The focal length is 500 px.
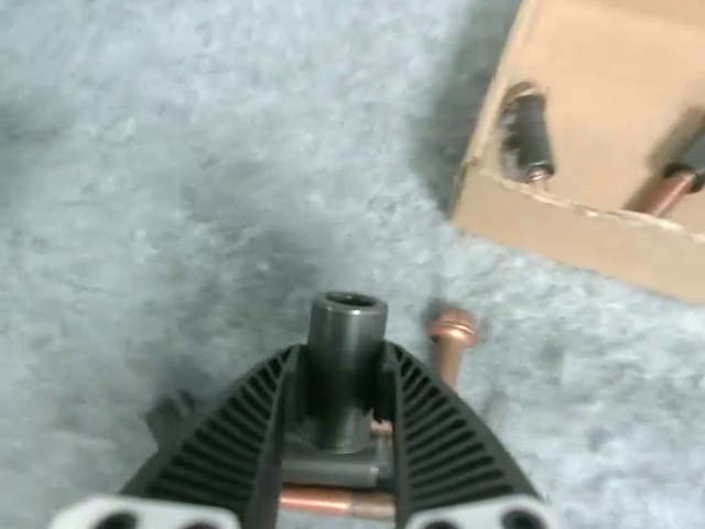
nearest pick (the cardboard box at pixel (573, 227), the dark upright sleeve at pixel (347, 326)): the dark upright sleeve
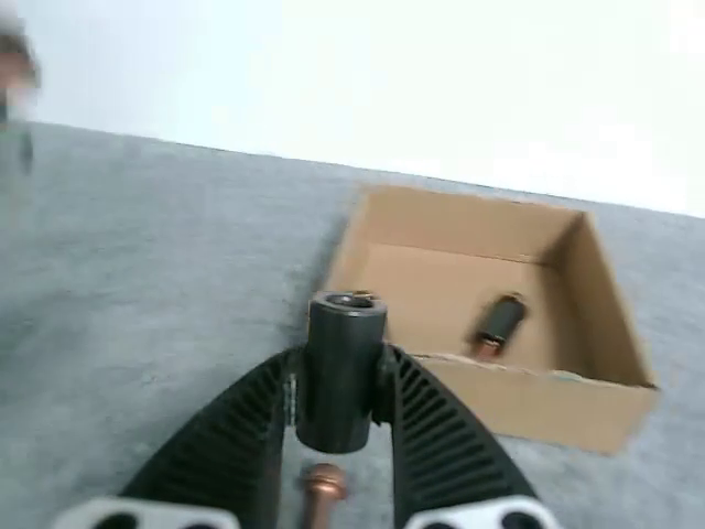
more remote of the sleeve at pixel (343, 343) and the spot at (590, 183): the spot at (590, 183)
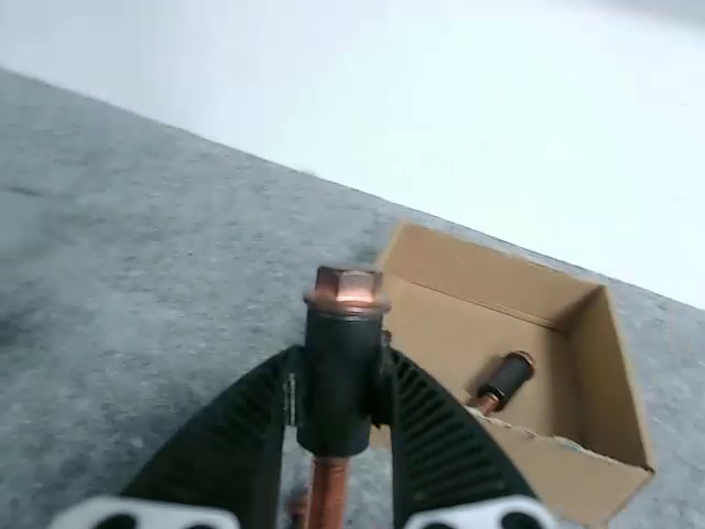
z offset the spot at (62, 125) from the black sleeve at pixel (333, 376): 14.1in
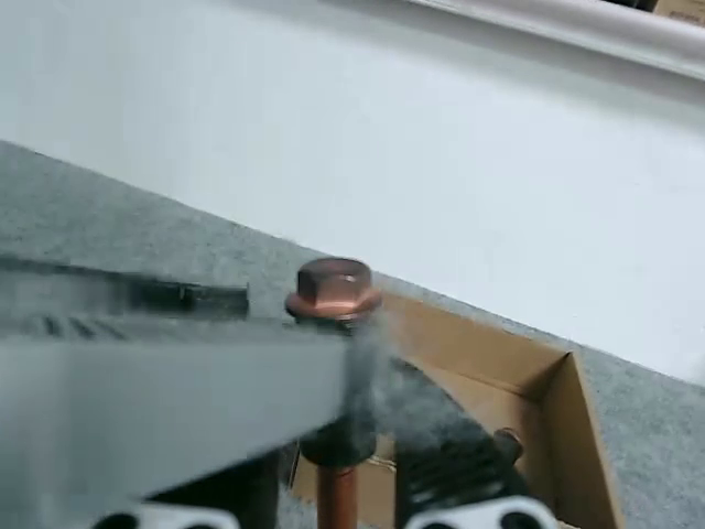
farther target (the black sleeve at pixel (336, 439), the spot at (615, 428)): the spot at (615, 428)
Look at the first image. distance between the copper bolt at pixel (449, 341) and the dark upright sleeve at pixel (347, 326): 3.5in
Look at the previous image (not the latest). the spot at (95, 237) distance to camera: 13.6in
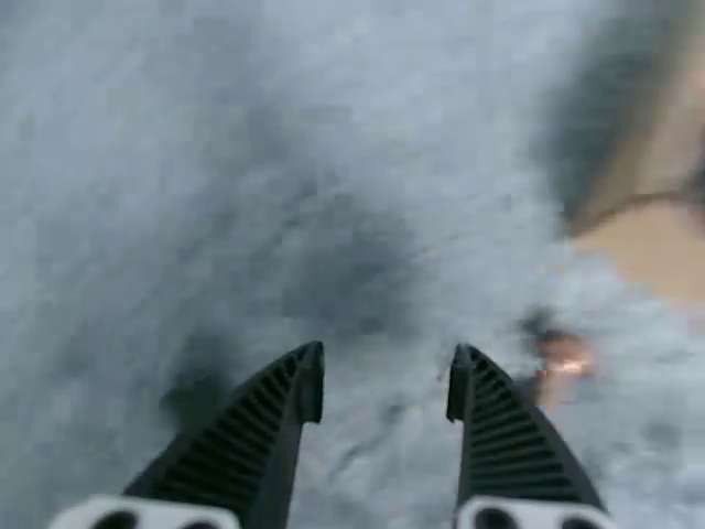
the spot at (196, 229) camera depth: 6.9in
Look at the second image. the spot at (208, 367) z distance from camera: 10.8in
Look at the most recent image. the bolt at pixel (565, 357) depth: 6.8in
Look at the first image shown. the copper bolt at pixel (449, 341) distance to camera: 7.8in
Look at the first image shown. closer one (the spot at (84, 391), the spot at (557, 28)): the spot at (84, 391)
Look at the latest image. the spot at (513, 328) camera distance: 6.9in
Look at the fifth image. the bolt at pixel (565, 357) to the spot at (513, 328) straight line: 0.8in
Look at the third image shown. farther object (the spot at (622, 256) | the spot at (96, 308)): the spot at (622, 256)
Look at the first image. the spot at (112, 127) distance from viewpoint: 9.9in
